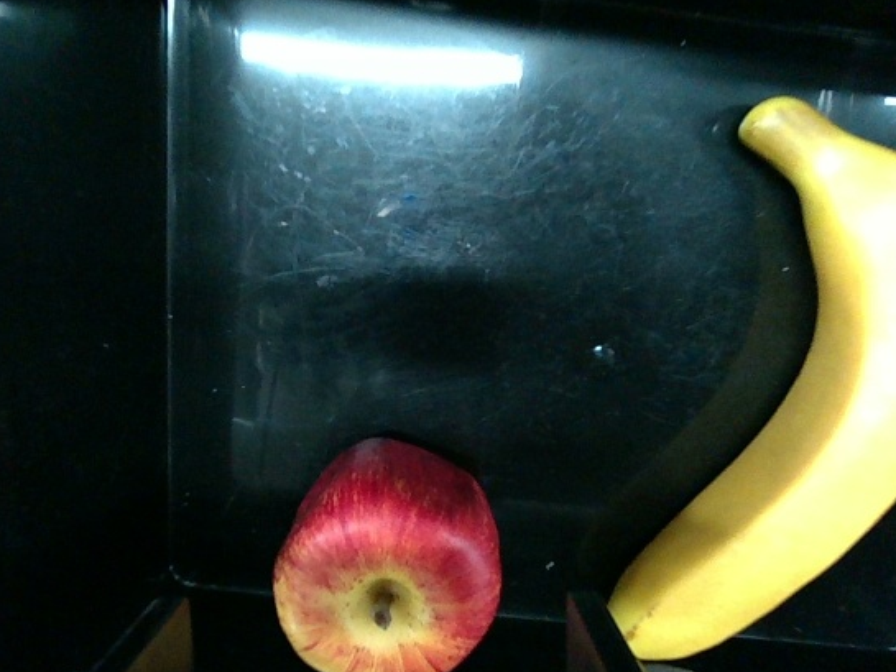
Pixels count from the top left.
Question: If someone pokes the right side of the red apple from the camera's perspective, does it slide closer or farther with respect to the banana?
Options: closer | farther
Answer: farther

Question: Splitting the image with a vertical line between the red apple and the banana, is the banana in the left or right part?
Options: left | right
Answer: right

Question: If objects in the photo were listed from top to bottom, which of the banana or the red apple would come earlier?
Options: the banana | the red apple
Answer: the banana

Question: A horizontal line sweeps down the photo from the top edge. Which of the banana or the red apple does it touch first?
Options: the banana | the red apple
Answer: the banana

